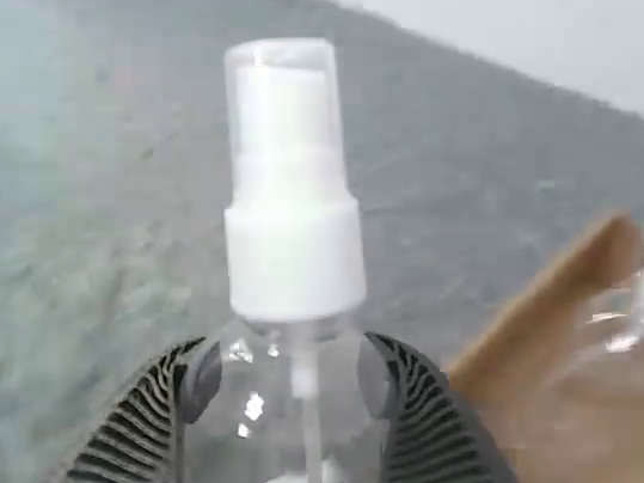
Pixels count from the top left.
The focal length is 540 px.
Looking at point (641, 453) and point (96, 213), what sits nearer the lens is point (641, 453).
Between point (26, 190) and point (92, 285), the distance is 102 millimeters.
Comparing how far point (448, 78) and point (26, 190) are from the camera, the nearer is point (26, 190).
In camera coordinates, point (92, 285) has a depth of 328 millimeters.
